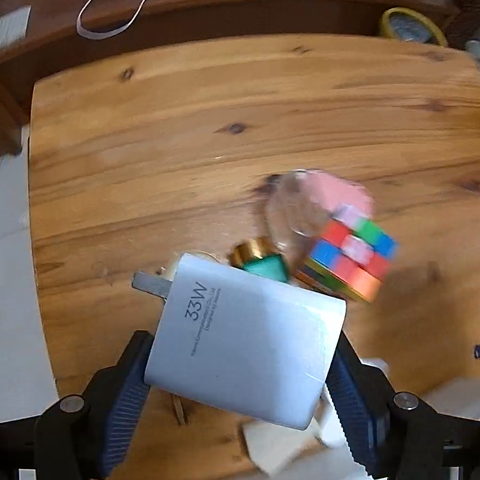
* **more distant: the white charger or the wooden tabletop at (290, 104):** the wooden tabletop
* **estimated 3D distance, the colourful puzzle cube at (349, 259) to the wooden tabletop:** 7.1 in
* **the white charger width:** 2.0 in
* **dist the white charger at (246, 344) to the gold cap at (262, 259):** 6.1 in
